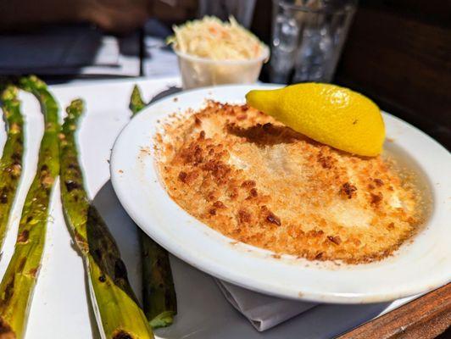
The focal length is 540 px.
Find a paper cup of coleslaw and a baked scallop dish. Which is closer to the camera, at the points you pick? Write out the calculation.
Paper cup of coleslaw: at (217, 53), depth ≈ 40.0 cm
Baked scallop dish: at (286, 187), depth ≈ 25.6 cm
Depths: 25.6 < 40.0
Closer to the camera: baked scallop dish
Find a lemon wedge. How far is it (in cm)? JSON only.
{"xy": [325, 115], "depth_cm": 27.7}
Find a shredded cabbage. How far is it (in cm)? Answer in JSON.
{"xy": [216, 40], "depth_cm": 41.1}
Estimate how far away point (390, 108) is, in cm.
44.7
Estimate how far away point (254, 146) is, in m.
0.28
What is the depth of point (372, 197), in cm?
25.8
